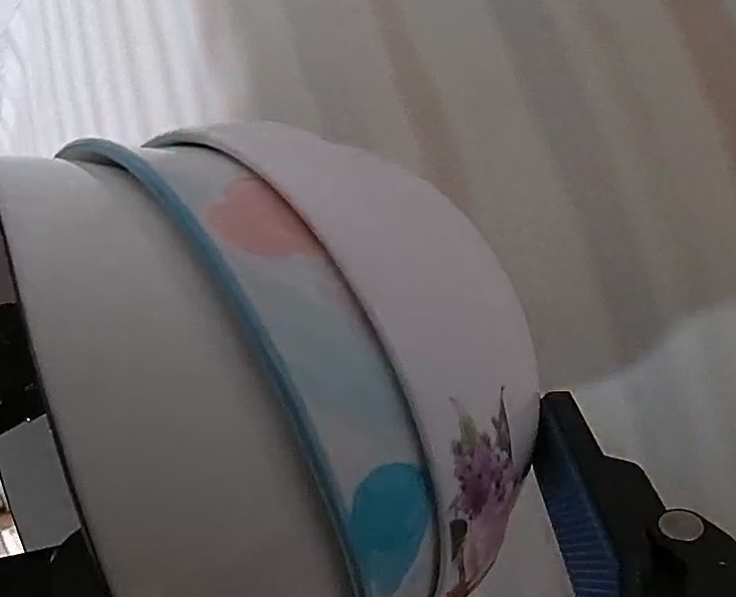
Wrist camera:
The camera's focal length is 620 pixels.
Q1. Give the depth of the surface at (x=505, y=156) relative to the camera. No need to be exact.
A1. 15 centimeters

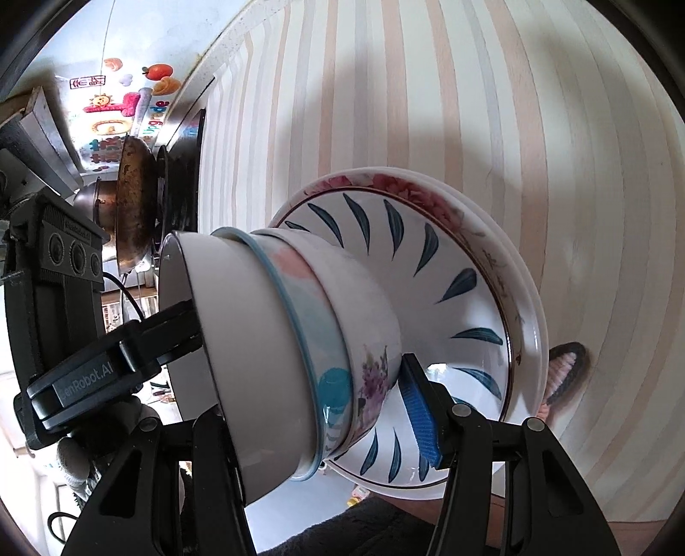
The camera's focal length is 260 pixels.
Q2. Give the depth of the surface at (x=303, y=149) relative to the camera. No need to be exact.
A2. 18 centimeters

